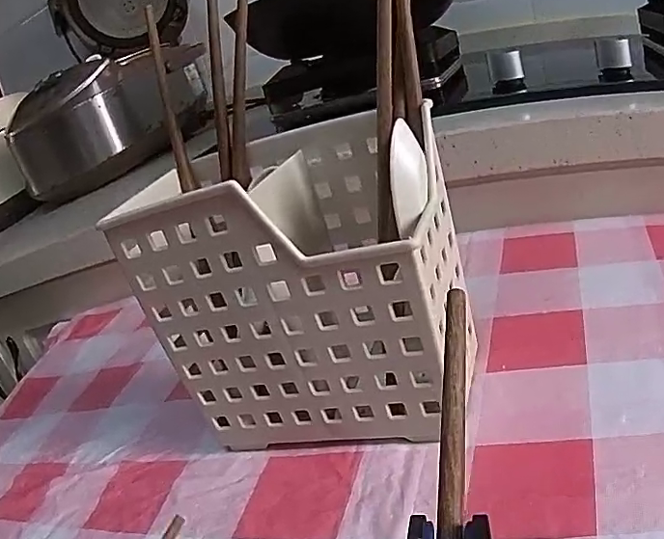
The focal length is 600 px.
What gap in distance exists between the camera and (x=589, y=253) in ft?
1.31

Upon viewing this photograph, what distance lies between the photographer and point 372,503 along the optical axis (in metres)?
0.25

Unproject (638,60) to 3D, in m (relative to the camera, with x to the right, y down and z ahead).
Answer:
(0.316, -0.245, 0.564)

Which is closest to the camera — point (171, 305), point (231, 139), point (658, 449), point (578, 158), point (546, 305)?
point (658, 449)

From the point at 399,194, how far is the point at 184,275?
10.2 cm

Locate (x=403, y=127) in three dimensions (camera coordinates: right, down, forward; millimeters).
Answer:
(29, -62, 252)

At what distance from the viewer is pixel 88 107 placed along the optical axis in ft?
2.59

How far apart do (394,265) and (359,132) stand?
0.287 feet

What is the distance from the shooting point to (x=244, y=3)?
29.5 cm

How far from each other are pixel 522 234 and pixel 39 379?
1.511ft

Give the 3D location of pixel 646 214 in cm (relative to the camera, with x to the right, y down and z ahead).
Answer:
(24.5, -5.3, 42.8)

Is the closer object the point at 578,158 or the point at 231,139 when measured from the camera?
the point at 231,139

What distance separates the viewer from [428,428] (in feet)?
0.89

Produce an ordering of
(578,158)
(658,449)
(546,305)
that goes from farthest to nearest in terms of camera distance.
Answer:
(578,158)
(546,305)
(658,449)

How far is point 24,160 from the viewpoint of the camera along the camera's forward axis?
83.0 centimetres

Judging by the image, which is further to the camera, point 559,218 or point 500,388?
point 559,218

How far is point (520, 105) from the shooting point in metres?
0.47

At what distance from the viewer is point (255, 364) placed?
289mm

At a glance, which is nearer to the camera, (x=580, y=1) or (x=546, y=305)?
(x=546, y=305)

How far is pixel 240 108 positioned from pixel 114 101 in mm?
595

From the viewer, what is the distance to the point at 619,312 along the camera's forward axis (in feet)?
1.06

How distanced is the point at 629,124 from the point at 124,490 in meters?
0.42

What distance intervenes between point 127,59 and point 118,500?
0.71 metres
